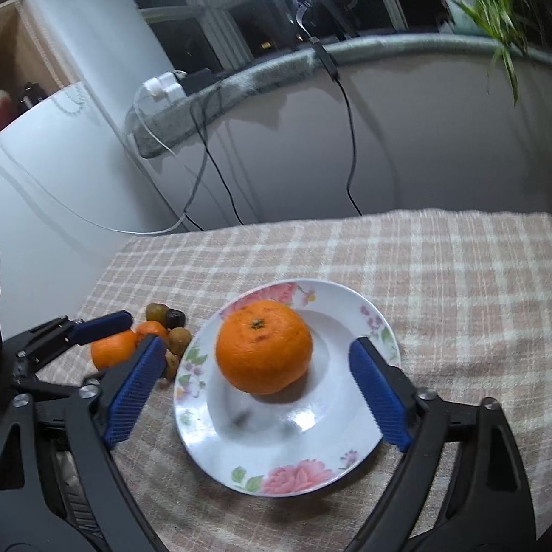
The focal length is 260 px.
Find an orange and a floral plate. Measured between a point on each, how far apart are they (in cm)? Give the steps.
Orange: at (263, 347), depth ≈ 16.6 cm
Floral plate: at (294, 441), depth ≈ 15.7 cm
Offset across the image ≈ 7.6 cm
Depth offset = 16.6 - 15.7 = 0.9 cm
Straight-line distance = sqrt(offset across the image^2 + depth offset^2) = sqrt(7.6^2 + 0.9^2) = 7.7 cm
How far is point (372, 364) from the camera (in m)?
0.088
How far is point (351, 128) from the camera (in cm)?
34.2
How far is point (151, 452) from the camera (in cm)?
19.2
